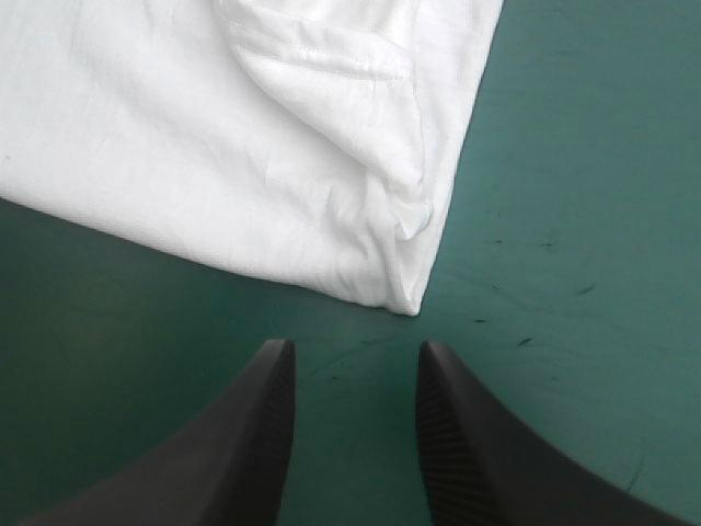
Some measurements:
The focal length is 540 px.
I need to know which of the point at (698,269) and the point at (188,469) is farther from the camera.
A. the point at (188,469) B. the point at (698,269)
B.
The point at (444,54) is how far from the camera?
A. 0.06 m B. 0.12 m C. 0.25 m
C.
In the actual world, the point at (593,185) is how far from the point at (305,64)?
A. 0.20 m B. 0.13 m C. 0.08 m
B.
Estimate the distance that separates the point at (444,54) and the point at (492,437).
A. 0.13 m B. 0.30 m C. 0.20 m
C.
